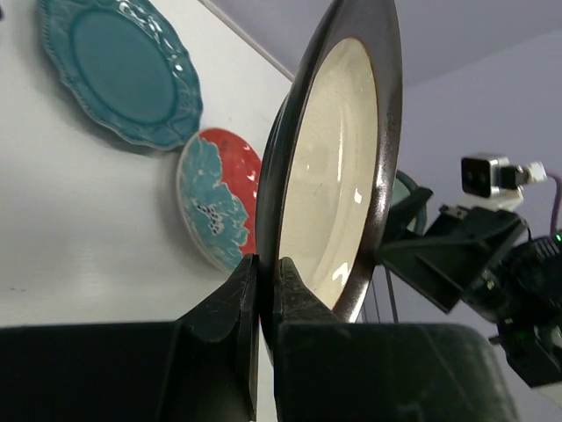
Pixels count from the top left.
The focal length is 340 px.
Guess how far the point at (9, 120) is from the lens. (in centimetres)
approx. 28.6 cm

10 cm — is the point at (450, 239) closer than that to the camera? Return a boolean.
false

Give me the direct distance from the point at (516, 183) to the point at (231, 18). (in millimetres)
approx. 568 mm

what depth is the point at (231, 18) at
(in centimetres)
approx. 64.4 cm

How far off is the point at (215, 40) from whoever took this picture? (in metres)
approx. 0.577 m

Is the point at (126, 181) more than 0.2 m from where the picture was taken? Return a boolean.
true

